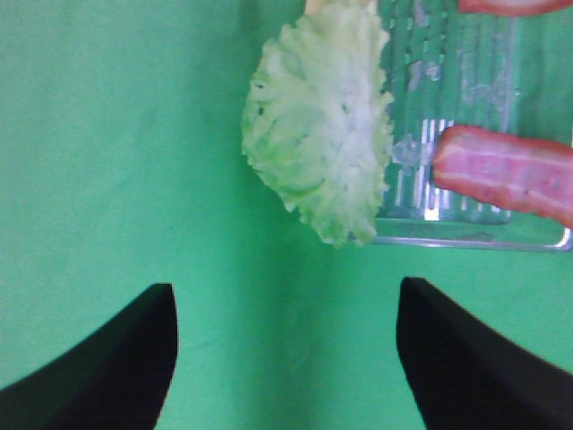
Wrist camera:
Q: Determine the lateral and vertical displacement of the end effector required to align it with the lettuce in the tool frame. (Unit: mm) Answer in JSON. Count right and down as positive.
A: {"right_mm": 17, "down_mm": -28}
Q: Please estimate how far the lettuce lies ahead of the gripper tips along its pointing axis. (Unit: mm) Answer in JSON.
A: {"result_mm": 104}
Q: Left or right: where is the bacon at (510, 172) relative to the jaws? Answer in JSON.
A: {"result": "right"}
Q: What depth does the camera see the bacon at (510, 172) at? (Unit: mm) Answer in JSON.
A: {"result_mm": 267}
